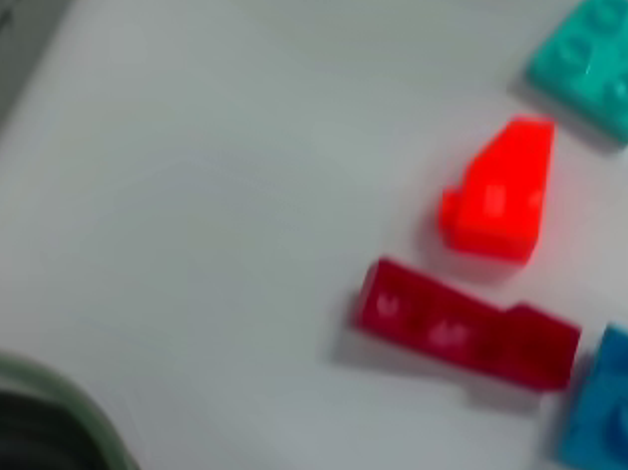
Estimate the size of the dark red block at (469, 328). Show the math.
True span ≈ 4.9 cm
Edges: (360, 292), (572, 362)
Span in the image = √((572 - 360)² + (362 - 292)²) = 223 px
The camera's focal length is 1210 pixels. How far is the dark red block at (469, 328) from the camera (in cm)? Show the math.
Depth = focal length · true span / span in the image = 1210 · 4.9 / 223 = 26.6 cm
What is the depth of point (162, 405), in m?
0.276
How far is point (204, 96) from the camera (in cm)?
30.7
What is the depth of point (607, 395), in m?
0.266
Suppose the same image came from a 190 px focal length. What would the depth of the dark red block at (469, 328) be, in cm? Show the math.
Depth = focal length · true span / span in the image = 190 · 4.9 / 223 = 4.2 cm
